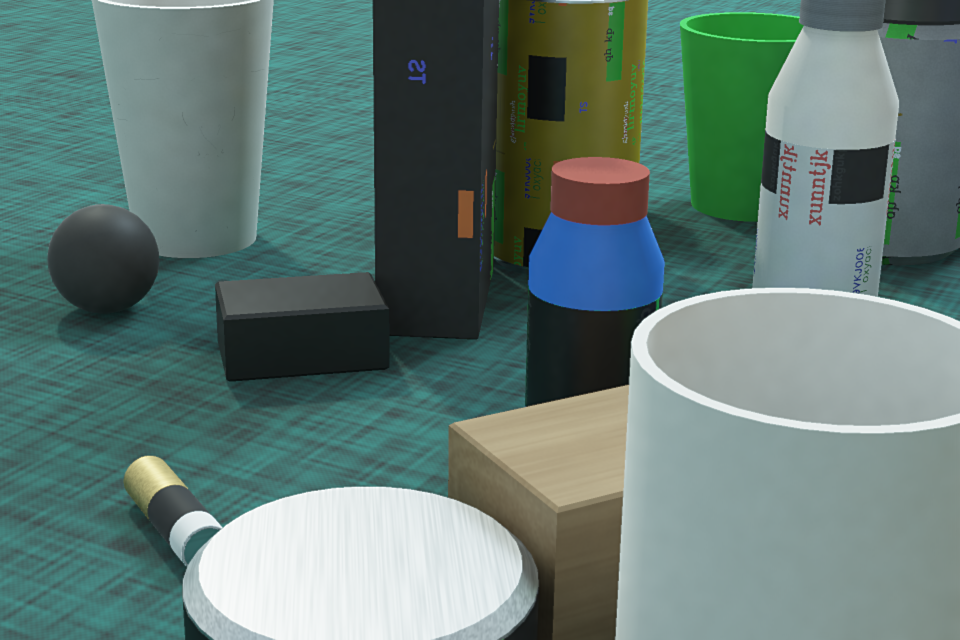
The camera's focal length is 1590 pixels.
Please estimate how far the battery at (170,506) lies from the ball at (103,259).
18 cm.

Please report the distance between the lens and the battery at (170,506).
45 cm.

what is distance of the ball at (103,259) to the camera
60 cm.

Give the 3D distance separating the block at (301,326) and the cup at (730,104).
26 cm.

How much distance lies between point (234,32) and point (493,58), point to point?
11 cm.

